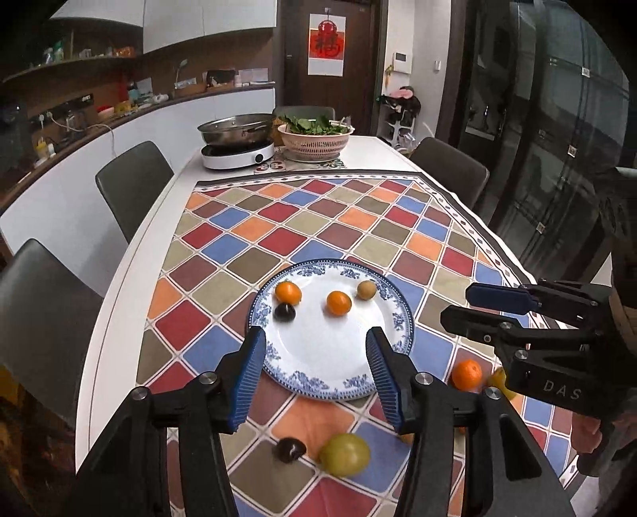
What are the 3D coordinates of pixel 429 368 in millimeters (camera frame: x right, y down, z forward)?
(147, 127, 274)

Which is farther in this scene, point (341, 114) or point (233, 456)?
point (341, 114)

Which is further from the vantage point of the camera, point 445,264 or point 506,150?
point 506,150

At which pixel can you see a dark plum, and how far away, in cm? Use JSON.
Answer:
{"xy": [284, 311], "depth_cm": 31.2}

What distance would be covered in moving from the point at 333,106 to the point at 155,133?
161.3 centimetres

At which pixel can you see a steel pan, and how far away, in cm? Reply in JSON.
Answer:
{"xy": [235, 129], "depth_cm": 59.9}

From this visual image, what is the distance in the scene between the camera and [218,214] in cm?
51.1

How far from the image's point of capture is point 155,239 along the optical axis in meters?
0.446

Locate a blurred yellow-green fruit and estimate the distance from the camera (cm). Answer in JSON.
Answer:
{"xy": [344, 454], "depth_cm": 17.3}

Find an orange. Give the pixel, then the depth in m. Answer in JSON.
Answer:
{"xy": [467, 374], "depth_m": 0.235}

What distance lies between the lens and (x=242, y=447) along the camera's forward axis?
203 millimetres

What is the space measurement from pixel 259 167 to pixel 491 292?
731 mm

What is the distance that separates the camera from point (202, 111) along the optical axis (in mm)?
1409

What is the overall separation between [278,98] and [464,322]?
6.834ft

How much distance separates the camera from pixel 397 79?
167.5cm

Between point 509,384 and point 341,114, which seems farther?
point 341,114

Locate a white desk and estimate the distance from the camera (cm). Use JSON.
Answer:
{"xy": [131, 278], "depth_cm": 36.3}

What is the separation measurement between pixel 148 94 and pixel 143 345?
221.3 cm

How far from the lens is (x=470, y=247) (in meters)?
0.463

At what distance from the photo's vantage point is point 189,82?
1354 mm

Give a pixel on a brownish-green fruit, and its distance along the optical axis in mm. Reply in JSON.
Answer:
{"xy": [366, 288], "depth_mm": 340}

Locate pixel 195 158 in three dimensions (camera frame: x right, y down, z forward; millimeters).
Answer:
(-480, -448, 821)

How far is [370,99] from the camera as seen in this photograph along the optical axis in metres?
1.907
